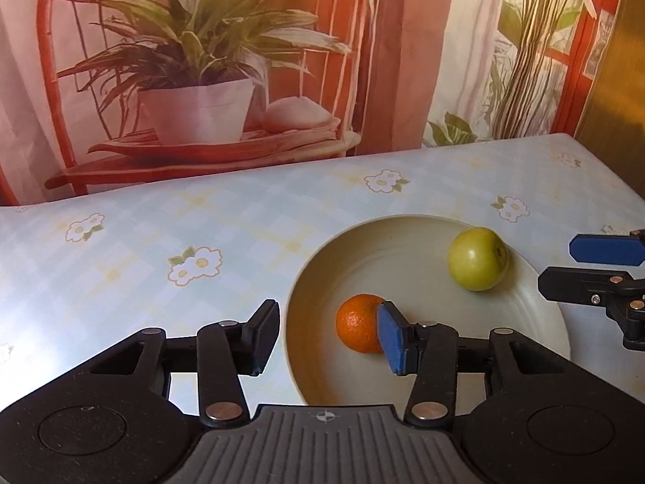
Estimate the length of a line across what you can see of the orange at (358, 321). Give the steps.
Actual size ≈ 3.6 cm
Opposite edges: (357, 352), (360, 294)
Size in pixels = sqrt((360 - 357)^2 + (352 - 294)^2) = 58 px
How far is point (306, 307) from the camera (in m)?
0.219
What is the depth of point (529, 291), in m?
0.235
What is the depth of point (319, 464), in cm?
4.7
